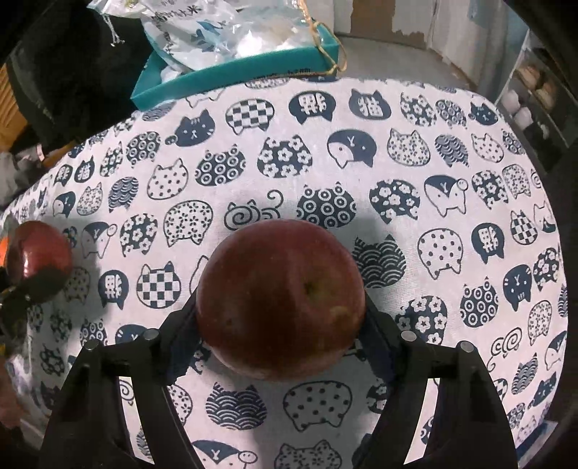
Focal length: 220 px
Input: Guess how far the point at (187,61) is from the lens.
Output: approx. 28.3 cm
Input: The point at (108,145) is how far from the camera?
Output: approx. 18.0 cm
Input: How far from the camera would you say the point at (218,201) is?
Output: approx. 15.9 cm
